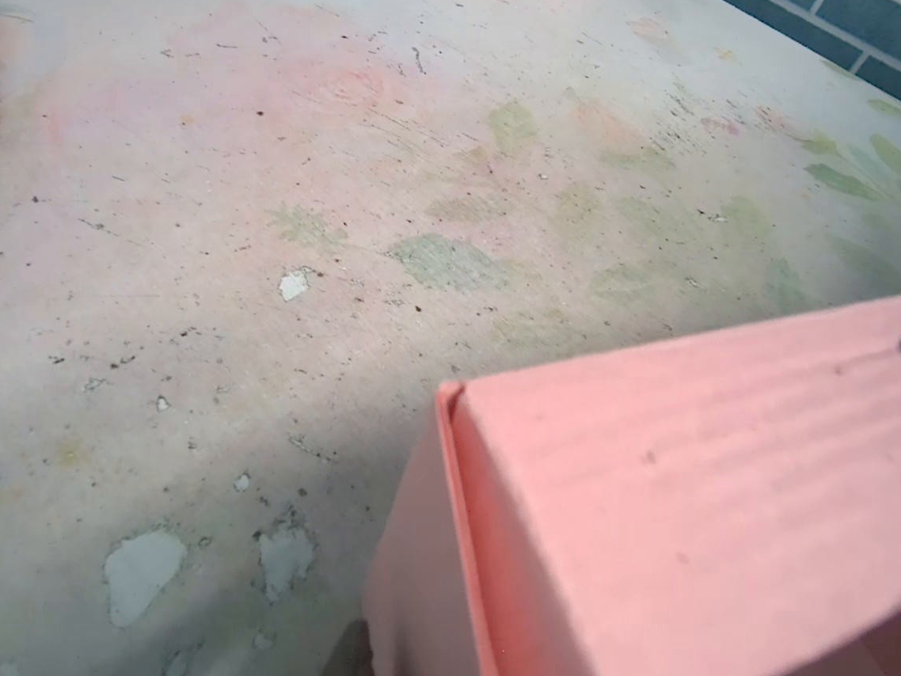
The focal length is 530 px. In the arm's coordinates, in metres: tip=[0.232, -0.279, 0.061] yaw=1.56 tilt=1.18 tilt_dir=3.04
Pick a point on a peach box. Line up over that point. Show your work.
Peach box: at (685, 527)
Spot straight below the gripper: (441, 641)
Gap right in the image ≈ 0.019 m
Gap up in the image ≈ 0.003 m
Image right, in the arm's axes = (cos(yaw), sin(yaw)) = (cos(1.56), sin(1.56)) = (0.011, 1.000)
Image up, in the arm's axes = (-sin(yaw), cos(yaw)) = (-1.000, 0.011)
Move = gap right · image right + gap up · image up = 0.019 · (0.011, 1.000) + 0.003 · (-1.000, 0.011) = (-0.003, 0.019) m
Target = tip + move = (0.232, -0.279) + (-0.003, 0.019) = (0.229, -0.260) m
Length of the move = √((-0.003)² + 0.019²) = 0.019 m
Lined up already (within 0.02 m)? 0.019 < 0.02, so yes
